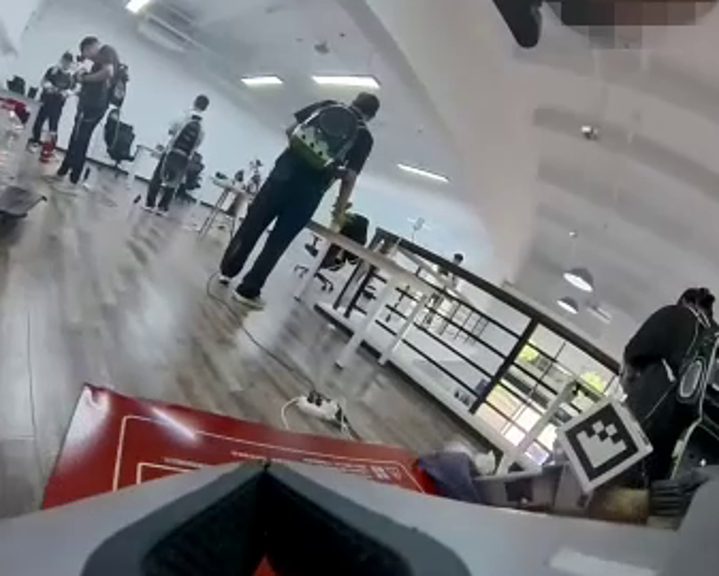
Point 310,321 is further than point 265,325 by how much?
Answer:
About 0.75 m
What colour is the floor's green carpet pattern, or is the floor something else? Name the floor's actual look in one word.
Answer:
Wood-like
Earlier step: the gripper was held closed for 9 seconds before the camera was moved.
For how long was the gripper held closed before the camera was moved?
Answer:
9 seconds
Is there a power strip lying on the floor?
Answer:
Yes, there is
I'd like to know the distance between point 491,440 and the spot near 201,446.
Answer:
About 2.70 m
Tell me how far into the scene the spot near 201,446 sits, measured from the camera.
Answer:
About 0.19 m
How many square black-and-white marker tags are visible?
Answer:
Just one
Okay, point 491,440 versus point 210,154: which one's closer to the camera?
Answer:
Point 491,440
